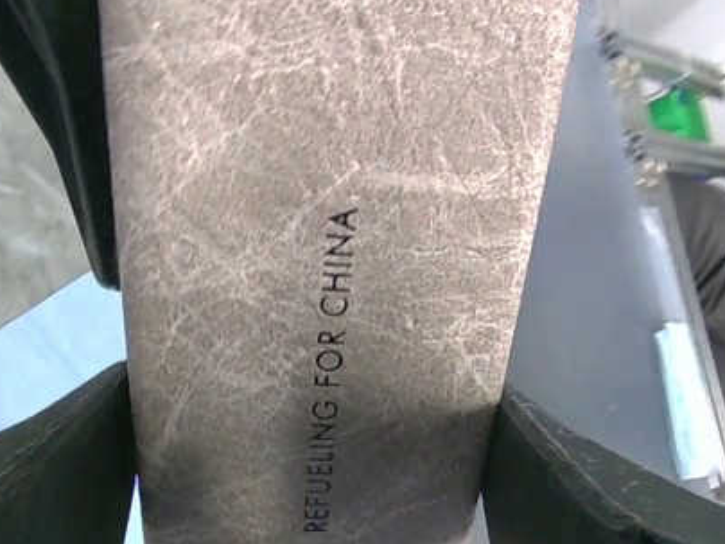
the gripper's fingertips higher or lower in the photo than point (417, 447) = higher
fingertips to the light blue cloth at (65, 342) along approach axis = 123 mm
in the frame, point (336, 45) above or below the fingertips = above
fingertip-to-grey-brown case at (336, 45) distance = 77 mm
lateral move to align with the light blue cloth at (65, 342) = 133 mm to the left
